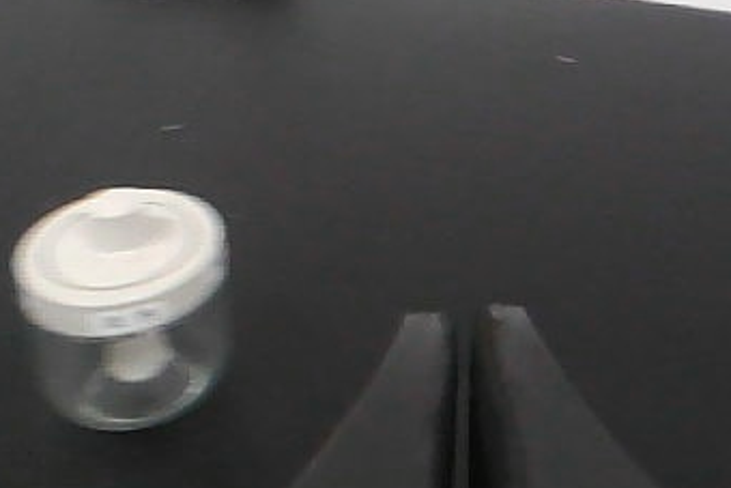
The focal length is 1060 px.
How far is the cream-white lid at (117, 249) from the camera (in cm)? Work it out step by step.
True span ≈ 6.2 cm
Endpoints: (105, 189), (135, 332)
Apparent span = √((135 - 105)² + (332 - 189)²) = 146 px
Depth = focal length · true span / apparent span = 1060 · 6.2 / 146 = 45.0 cm
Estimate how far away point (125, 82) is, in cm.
73.6
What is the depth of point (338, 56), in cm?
77.6
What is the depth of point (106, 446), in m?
0.459
